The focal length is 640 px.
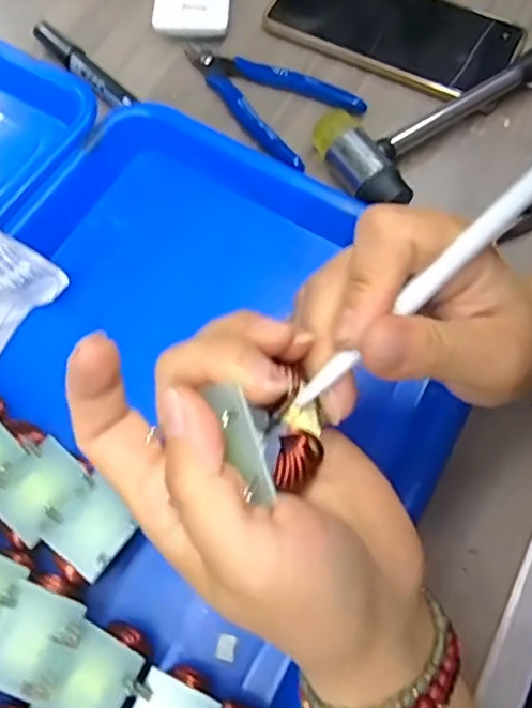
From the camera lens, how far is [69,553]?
0.27 meters

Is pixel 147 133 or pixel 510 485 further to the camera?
pixel 147 133

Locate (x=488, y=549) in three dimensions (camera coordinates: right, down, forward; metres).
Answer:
(0.106, 0.092, 0.315)

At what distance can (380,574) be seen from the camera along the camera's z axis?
19.7cm

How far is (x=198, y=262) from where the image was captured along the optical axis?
14.74 inches

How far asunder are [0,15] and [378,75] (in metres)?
0.28

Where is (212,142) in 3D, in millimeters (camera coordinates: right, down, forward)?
(-31, -121, 355)

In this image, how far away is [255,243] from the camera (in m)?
0.37

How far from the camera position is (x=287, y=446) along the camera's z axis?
0.20 m

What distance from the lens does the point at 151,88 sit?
0.40m

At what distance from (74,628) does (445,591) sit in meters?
0.16

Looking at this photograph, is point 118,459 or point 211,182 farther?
point 211,182

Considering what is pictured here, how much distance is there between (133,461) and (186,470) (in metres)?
0.03

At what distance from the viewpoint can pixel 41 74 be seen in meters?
0.37

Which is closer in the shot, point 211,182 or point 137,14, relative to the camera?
point 211,182

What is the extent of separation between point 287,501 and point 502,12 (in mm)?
386

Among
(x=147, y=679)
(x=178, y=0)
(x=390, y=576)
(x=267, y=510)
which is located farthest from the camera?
(x=178, y=0)

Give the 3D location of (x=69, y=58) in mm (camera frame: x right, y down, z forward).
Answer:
(-127, -190, 392)

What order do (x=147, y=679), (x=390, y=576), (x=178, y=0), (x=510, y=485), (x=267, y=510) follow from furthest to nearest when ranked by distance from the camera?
1. (x=178, y=0)
2. (x=510, y=485)
3. (x=147, y=679)
4. (x=390, y=576)
5. (x=267, y=510)

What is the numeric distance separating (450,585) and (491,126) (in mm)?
272

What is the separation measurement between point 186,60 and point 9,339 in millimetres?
211

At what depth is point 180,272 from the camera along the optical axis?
14.72 inches

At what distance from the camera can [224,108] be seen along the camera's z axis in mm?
393
